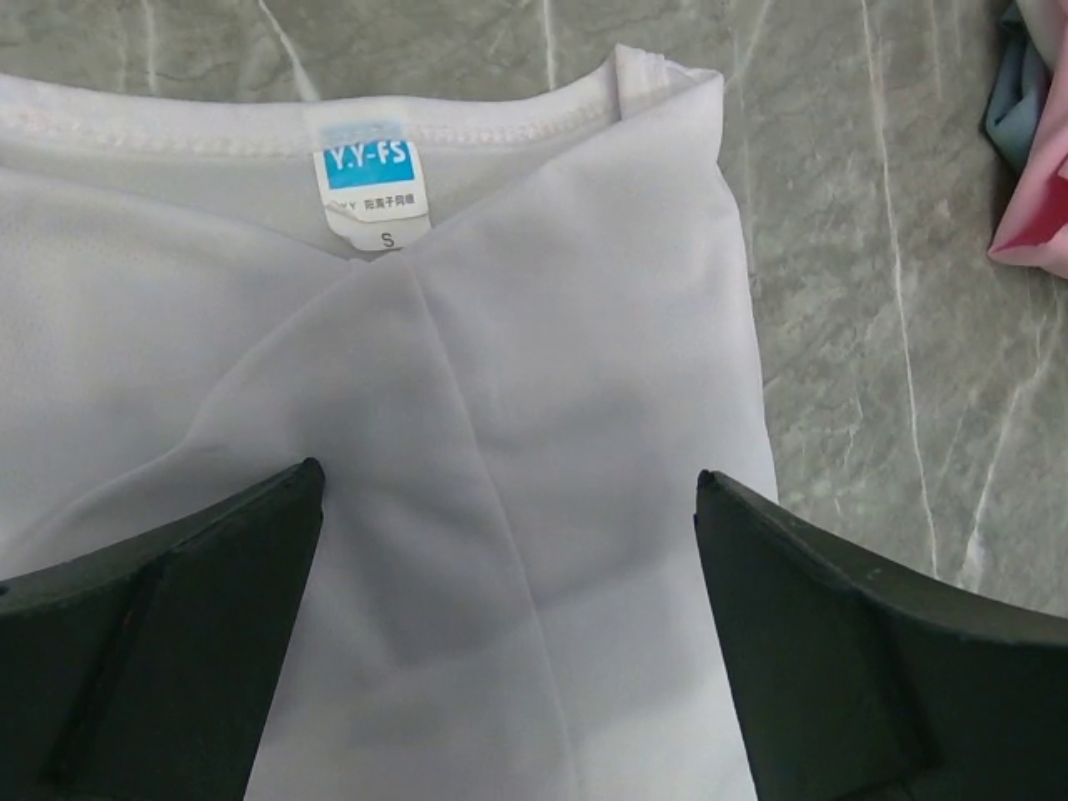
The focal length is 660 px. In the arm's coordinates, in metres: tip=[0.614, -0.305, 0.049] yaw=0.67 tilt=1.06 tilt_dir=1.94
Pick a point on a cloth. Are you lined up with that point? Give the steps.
Cloth: at (501, 384)
Spot straight below the gripper: (477, 481)
Error right in the image ≈ 0.006 m
Error up in the image ≈ 0.025 m
Image right, in the arm's axes = (cos(yaw), sin(yaw)) = (cos(0.67), sin(0.67)) = (0.784, 0.621)
Image up, in the arm's axes = (-sin(yaw), cos(yaw)) = (-0.621, 0.784)
Move = error right * image right + error up * image up = 0.006 * (0.784, 0.621) + 0.025 * (-0.621, 0.784) = (-0.011, 0.023) m
Target = tip + move = (0.614, -0.305) + (-0.011, 0.023) = (0.603, -0.282) m
Length of the move = sqrt((-0.011)^2 + 0.023^2) = 0.025 m
Lined up (within 0.02 m)? 0.025 >= 0.02, so no
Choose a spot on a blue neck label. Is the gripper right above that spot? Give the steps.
Blue neck label: at (367, 176)
Spot straight below the gripper: (477, 481)
Error right in the image ≈ -0.029 m
Error up in the image ≈ 0.076 m
Image right, in the arm's axes = (cos(yaw), sin(yaw)) = (cos(0.67), sin(0.67)) = (0.784, 0.621)
Image up, in the arm's axes = (-sin(yaw), cos(yaw)) = (-0.621, 0.784)
Move = error right * image right + error up * image up = -0.029 * (0.784, 0.621) + 0.076 * (-0.621, 0.784) = (-0.070, 0.042) m
Target = tip + move = (0.614, -0.305) + (-0.070, 0.042) = (0.544, -0.263) m
Length of the move = sqrt((-0.070)^2 + 0.042^2) = 0.082 m
Lined up (within 0.02 m)? 0.082 >= 0.02, so no
